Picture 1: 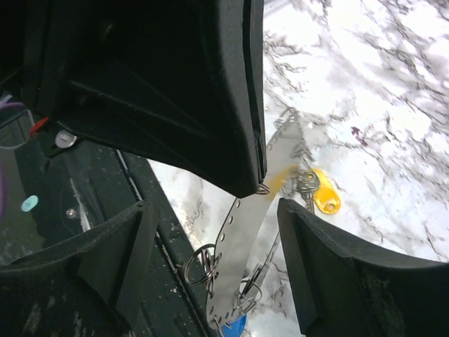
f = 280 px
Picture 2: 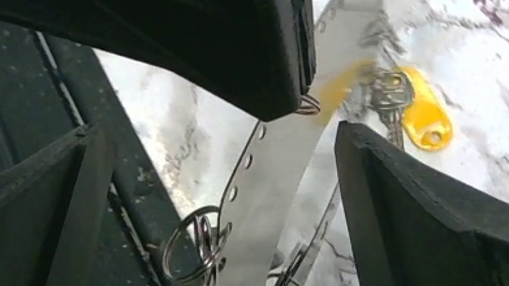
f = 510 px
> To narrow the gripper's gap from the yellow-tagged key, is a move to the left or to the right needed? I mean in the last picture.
right
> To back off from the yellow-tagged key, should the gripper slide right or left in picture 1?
left
